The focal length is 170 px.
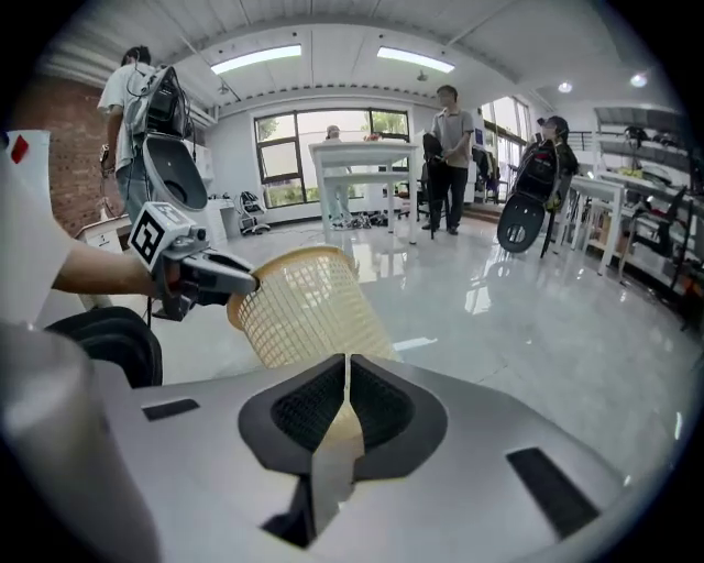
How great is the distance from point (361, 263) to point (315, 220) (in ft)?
9.250

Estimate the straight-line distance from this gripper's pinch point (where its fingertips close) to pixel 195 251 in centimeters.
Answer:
24.9

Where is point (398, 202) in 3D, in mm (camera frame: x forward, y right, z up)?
(3589, 1186, 1697)

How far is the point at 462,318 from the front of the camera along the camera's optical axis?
19.70 inches

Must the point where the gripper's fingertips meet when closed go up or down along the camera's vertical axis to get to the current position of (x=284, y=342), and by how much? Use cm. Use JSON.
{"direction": "down", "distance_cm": 3.4}

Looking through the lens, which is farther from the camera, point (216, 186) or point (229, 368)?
point (216, 186)

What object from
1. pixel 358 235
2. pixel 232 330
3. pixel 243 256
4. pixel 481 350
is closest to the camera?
pixel 481 350

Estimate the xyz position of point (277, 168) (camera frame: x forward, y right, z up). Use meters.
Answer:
(3.209, -1.571, 2.415)

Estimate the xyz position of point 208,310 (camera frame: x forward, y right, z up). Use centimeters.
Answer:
(65.4, -66.8, -16.7)

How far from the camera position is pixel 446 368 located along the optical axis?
1.145ft

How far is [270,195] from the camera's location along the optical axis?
343.1cm

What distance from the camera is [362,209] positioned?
11.916ft

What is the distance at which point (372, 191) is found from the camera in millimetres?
3180

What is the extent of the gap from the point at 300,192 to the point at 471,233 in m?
3.441

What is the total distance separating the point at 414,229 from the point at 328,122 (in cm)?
358.5

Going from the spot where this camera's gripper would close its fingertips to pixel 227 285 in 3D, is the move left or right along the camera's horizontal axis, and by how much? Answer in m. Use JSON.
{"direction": "left", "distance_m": 0.148}

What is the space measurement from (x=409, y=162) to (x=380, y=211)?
58.45 inches

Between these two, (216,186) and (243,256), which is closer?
(243,256)

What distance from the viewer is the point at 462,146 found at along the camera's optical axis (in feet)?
3.759

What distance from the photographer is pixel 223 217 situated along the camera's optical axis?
9.189 ft

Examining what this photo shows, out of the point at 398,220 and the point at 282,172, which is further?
the point at 282,172

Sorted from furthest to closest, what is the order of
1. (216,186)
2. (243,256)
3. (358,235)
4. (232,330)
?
(216,186) → (358,235) → (243,256) → (232,330)

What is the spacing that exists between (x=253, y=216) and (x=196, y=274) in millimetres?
3130

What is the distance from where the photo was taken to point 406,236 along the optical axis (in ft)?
5.148

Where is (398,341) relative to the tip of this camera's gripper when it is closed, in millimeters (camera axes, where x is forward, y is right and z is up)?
(351, 157, -139)

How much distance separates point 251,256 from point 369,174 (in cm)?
124.4

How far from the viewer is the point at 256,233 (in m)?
2.788
